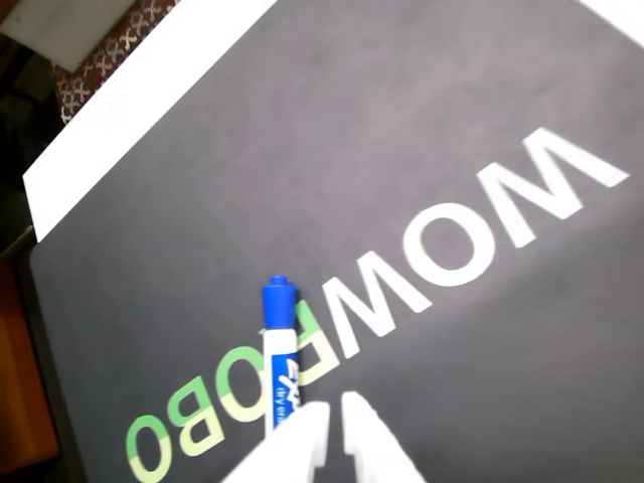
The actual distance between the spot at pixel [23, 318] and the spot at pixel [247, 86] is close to 60.5in.
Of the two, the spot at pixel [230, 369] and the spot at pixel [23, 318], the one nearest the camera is the spot at pixel [230, 369].
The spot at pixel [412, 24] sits 7.5in from the camera.
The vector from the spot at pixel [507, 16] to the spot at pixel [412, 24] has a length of 1.8in.
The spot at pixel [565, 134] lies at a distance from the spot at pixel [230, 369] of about 8.1in.
